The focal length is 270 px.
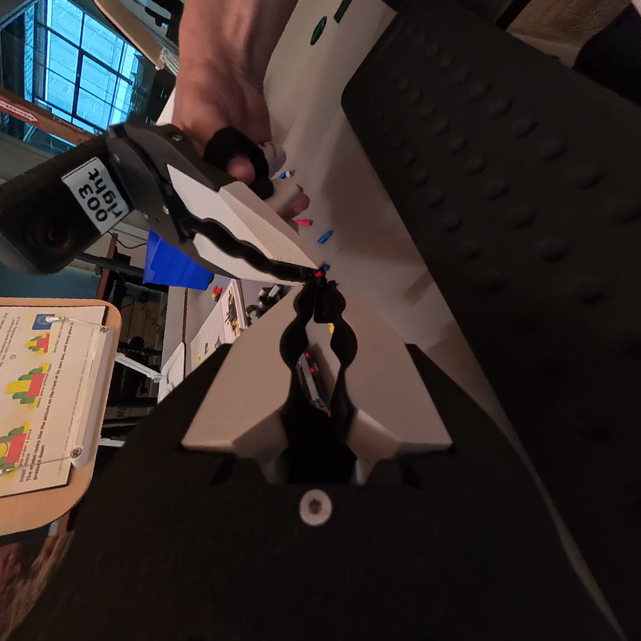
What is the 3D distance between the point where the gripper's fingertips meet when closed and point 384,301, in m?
0.067

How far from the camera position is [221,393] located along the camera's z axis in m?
0.077

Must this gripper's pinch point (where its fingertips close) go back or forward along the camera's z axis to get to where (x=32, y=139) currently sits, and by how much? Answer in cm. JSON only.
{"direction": "forward", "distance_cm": 415.9}

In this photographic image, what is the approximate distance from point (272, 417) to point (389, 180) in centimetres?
19.3

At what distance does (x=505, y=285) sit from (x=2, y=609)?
0.509 metres

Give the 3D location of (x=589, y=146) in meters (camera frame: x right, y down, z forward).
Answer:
(0.112, -0.073, 0.112)

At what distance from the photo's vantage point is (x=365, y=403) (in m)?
0.074

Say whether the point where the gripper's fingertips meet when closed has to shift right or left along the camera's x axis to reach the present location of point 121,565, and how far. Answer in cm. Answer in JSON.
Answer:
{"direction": "left", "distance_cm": 3.2}

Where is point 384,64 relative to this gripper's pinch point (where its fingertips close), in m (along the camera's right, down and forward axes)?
(0.053, -0.200, 0.072)

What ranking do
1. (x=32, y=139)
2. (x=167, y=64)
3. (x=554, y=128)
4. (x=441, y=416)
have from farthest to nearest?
(x=32, y=139) > (x=167, y=64) > (x=554, y=128) > (x=441, y=416)

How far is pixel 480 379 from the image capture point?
14.3cm

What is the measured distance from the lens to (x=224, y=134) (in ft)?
0.500

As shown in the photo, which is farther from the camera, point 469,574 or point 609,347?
point 609,347

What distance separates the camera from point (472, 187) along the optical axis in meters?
0.146

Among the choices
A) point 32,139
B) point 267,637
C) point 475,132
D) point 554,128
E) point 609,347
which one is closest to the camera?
point 267,637

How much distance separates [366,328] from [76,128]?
4865 millimetres

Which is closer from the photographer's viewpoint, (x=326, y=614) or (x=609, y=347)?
(x=326, y=614)

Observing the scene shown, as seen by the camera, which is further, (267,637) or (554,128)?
(554,128)

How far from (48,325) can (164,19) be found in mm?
3732

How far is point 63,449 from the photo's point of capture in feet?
1.208

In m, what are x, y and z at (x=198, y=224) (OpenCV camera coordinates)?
(-0.087, -0.068, 0.191)

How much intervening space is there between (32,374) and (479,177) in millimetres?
601

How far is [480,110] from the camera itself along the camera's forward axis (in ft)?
0.495

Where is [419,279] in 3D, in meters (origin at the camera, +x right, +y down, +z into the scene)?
(0.067, -0.028, 0.181)

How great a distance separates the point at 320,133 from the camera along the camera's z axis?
319 mm

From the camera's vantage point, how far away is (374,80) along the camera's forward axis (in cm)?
23.1

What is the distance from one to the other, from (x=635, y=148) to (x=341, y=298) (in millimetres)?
124
